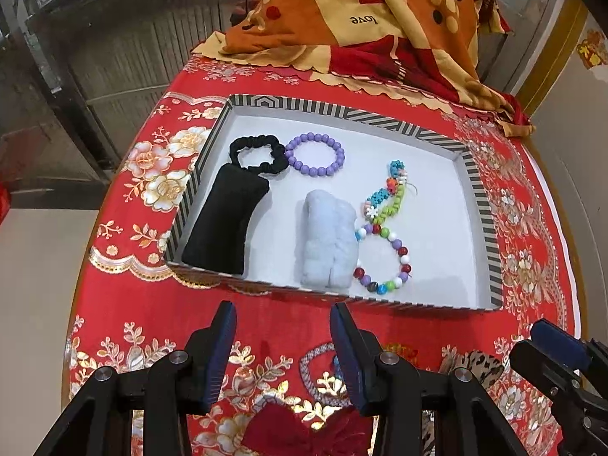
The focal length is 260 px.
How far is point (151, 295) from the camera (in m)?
0.222
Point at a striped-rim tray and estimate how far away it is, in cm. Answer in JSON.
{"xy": [480, 208], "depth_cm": 24.7}
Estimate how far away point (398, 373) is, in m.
0.068
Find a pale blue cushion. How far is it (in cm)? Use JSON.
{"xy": [329, 237], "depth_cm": 20.8}
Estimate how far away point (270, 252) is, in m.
0.241
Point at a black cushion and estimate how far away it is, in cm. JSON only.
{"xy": [224, 221], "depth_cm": 21.5}
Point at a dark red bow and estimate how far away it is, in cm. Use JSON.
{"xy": [306, 444], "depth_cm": 16.1}
